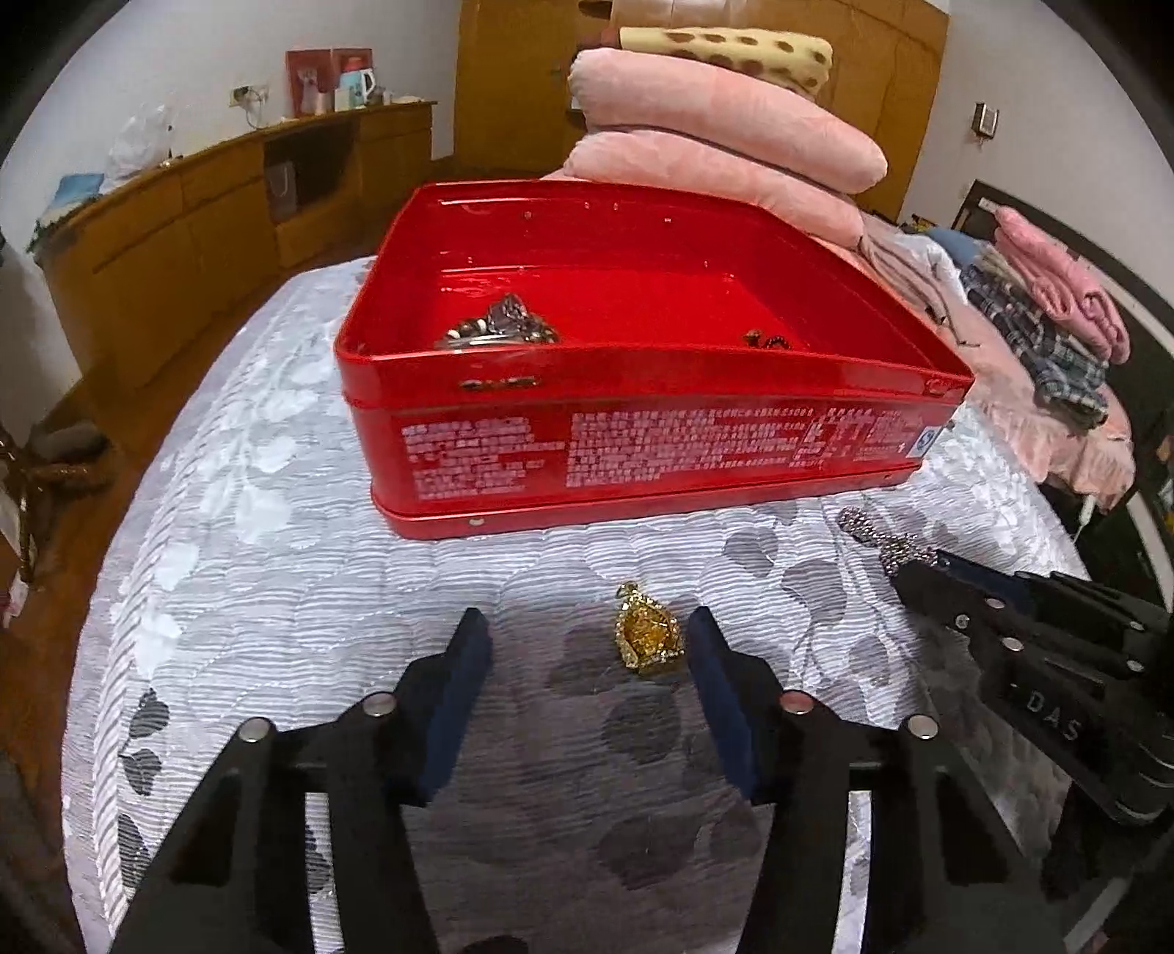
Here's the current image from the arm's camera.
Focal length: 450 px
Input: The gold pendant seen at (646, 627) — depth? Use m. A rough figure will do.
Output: about 0.13 m
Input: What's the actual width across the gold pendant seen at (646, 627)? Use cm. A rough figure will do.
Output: about 2 cm
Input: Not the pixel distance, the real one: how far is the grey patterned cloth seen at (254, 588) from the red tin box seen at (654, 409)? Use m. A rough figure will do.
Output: about 0.14 m
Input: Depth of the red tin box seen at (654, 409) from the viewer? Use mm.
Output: about 117 mm
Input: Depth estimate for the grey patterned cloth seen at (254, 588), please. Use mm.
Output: about 118 mm
